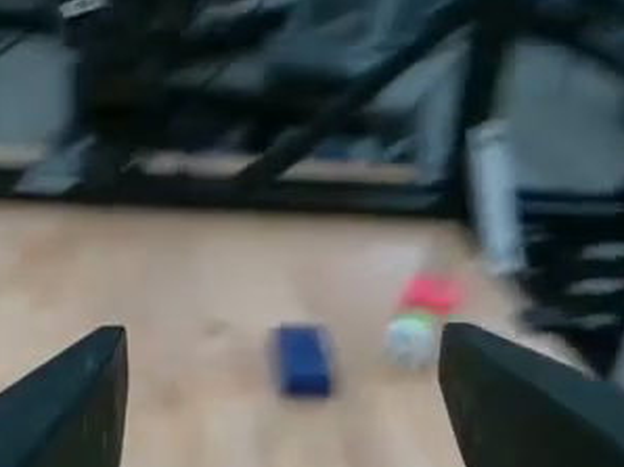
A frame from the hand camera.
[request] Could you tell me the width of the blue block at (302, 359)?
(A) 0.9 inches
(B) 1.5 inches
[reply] B
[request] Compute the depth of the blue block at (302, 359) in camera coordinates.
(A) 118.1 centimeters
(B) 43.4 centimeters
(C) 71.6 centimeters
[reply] B
